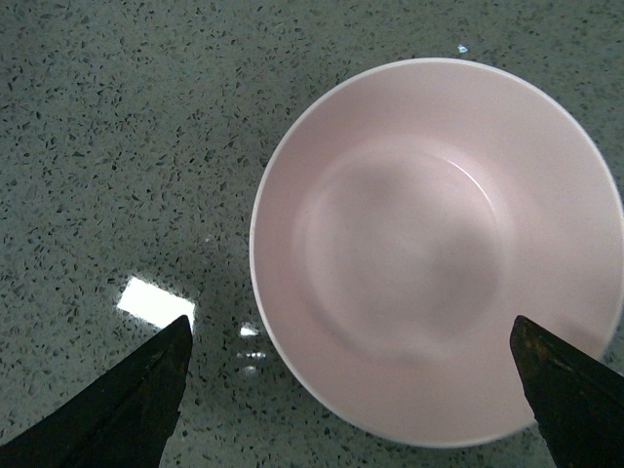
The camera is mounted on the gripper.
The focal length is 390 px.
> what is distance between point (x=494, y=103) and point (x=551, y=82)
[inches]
Estimated: 2.7 in.
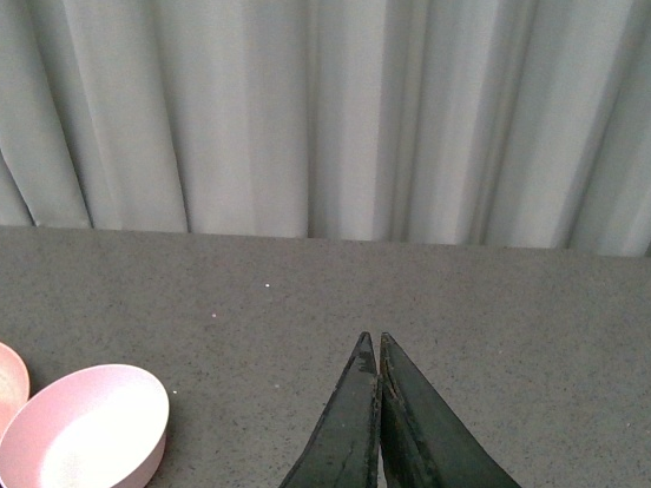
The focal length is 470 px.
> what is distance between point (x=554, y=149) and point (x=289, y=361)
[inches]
Estimated: 17.2 in.
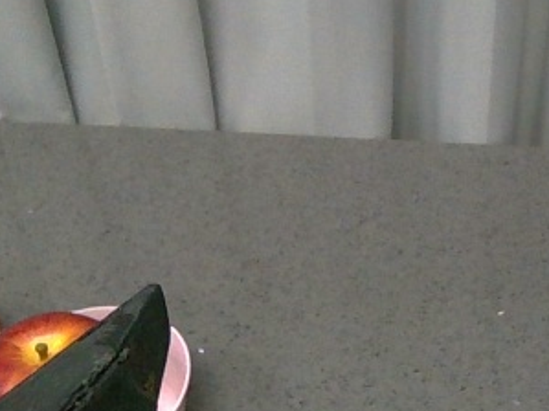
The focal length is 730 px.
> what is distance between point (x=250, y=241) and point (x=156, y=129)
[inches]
Estimated: 8.4 in.
